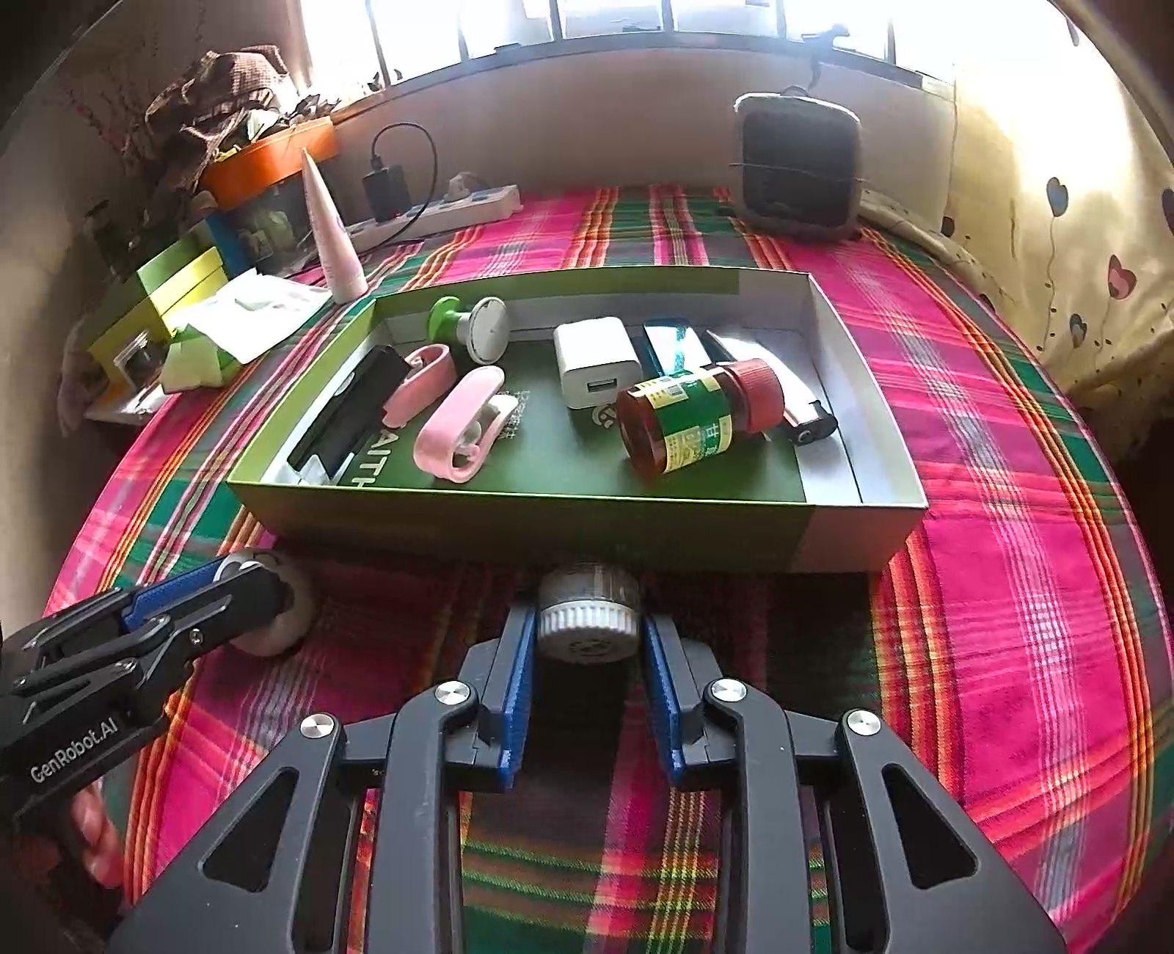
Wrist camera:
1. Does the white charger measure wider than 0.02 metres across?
Yes.
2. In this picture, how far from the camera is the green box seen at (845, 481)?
Roughly 0.147 metres.
